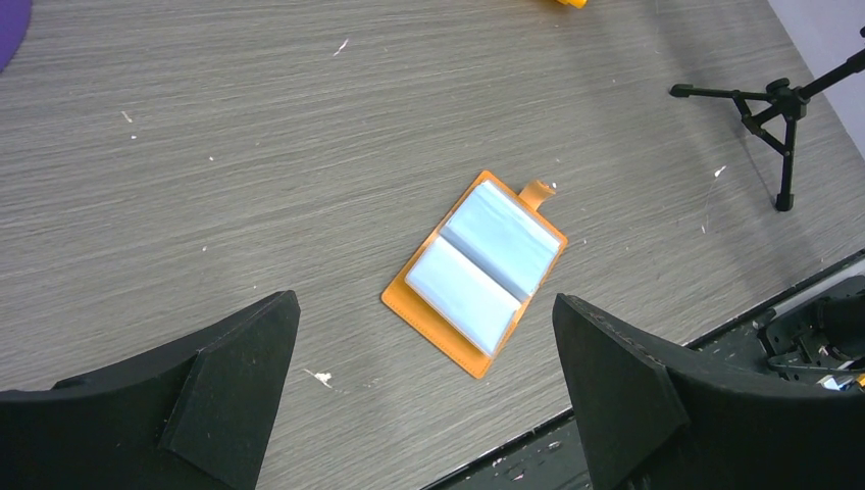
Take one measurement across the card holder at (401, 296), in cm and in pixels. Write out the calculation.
Actual size ≈ 17.1 cm
Edges: (429, 339), (550, 188)
Size in pixels = √((550 − 429)² + (339 − 188)²) = 193 px
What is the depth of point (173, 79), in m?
0.35
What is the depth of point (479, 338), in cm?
34.1
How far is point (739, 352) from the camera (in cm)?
43.9
